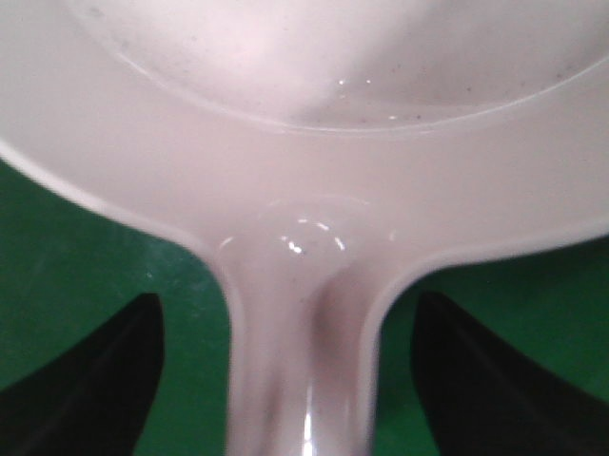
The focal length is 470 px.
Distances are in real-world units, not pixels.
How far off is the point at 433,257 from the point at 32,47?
11.1 centimetres

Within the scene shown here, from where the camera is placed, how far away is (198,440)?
0.667 feet

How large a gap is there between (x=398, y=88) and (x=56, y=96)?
0.302 feet

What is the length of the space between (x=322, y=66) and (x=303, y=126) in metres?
0.019

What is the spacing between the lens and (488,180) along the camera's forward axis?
0.113m

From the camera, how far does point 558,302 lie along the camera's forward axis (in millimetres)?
154

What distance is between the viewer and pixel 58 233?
0.595 ft

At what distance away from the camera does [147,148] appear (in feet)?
0.383

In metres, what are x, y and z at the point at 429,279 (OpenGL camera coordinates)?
(0.047, -0.024, -0.158)

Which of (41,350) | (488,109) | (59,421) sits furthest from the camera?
(41,350)

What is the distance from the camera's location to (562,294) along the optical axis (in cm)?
15.2

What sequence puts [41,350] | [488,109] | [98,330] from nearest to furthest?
[98,330]
[488,109]
[41,350]

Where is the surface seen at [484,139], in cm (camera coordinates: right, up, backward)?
(5.1, 1.8, -12.4)

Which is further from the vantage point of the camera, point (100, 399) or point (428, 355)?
point (428, 355)

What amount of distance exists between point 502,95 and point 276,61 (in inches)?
2.62

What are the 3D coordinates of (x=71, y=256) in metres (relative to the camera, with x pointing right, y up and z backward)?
(-0.085, -0.019, -0.184)

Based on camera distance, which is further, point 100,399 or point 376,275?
point 376,275

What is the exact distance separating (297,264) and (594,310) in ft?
0.352

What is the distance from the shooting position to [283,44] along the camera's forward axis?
0.141m

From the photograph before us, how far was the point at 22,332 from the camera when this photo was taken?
0.660 ft

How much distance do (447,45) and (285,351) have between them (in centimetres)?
9.5

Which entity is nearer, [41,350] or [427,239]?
[427,239]

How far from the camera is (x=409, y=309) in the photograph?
0.164 meters
